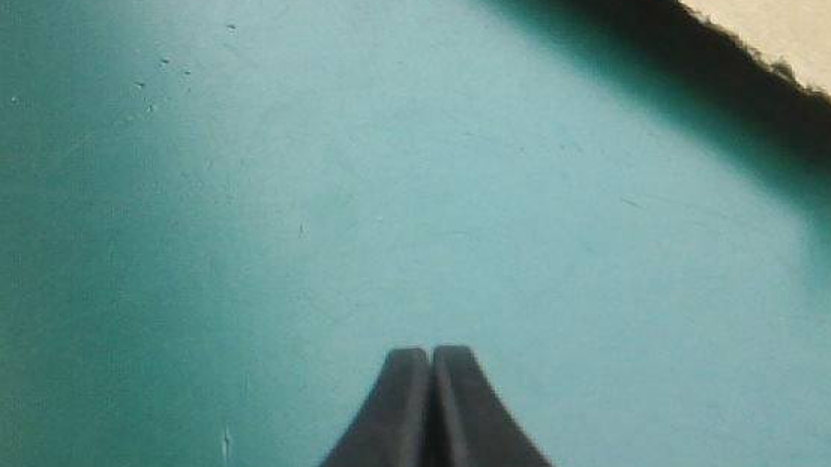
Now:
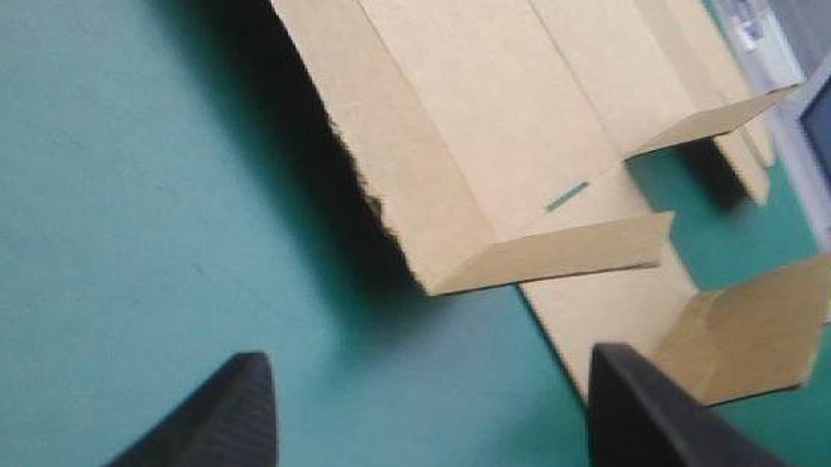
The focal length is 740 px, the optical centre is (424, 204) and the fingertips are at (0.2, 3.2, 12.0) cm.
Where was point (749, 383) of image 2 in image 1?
out of view
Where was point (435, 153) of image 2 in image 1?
out of view
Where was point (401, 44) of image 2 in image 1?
out of view
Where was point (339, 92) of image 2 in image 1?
out of view
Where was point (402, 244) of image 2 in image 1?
out of view
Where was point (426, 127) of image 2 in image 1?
out of view
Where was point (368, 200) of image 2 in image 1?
[771, 69]
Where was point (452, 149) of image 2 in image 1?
out of view
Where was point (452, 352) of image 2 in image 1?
out of view
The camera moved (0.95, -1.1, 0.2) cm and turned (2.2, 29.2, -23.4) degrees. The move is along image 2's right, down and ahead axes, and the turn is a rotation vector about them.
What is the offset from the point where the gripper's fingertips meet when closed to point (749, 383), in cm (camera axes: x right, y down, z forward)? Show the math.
Match in image 1: out of view, so can't triangulate
Estimated depth: about 33.6 cm
Right of the camera: about 14.6 cm
Down from the camera: about 8.0 cm
From the fingertips = (right, down, depth) - fingertips = (14.6, 8.0, 33.6) - (0.2, 3.2, 12.0) = (14.4, 4.8, 21.6) cm
Would the fingertips close on that exact spot? no
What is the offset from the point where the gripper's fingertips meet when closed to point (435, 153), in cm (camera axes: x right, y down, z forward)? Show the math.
Match in image 1: out of view, so can't triangulate
Estimated depth: about 32.6 cm
Right of the camera = (x - centre x) * depth / focal length = (435 - 424) * 32.6 / 740 = 0.5 cm
Down from the camera = (y - centre y) * depth / focal length = (153 - 204) * 32.6 / 740 = -2.2 cm
From the fingertips = (right, down, depth) - fingertips = (0.5, -2.2, 32.6) - (0.2, 3.2, 12.0) = (0.3, -5.4, 20.6) cm
Would the fingertips close on that exact spot? no
